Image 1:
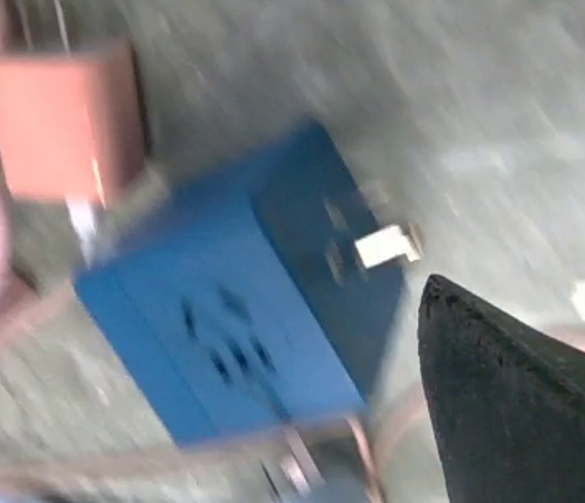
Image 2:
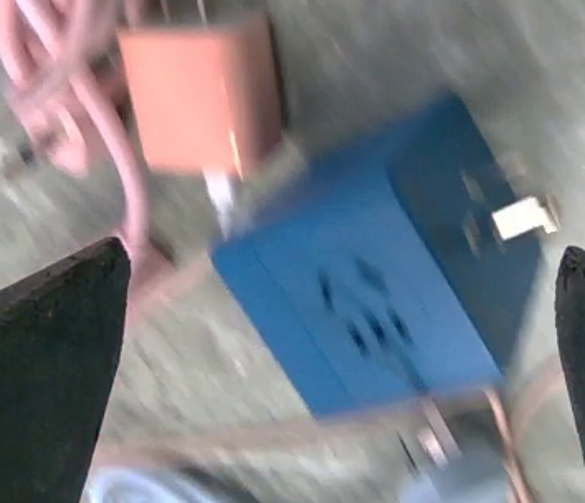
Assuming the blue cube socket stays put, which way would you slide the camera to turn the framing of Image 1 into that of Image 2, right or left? left
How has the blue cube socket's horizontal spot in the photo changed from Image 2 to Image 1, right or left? left
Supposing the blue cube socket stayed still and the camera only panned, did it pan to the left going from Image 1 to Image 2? yes
